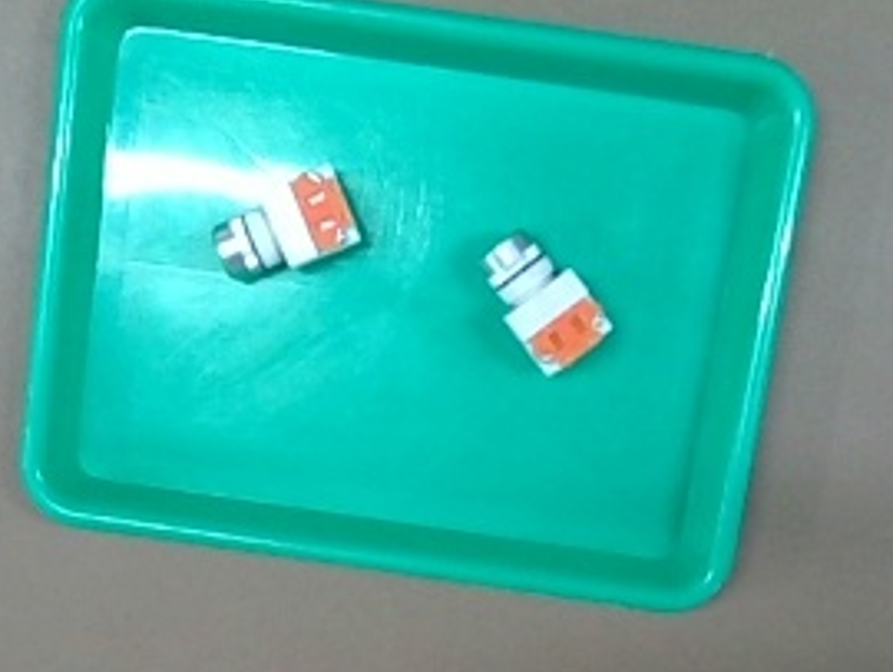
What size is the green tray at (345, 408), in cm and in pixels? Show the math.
Real size ≈ 33.6 cm
Edge pixels: (43, 239), (773, 341)
Apparent size = sqrt((773 - 43)^2 + (341 - 239)^2) = 737 px
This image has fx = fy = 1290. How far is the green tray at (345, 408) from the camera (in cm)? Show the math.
Distance = focal length * real size / apparent size = 1290 * 33.6 / 737 = 58.8 cm
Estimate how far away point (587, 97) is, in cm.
58.8
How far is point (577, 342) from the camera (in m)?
0.578
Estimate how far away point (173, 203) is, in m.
0.602
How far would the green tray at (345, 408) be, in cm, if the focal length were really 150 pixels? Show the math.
Distance = focal length * real size / apparent size = 150 * 33.6 / 737 = 6.8 cm
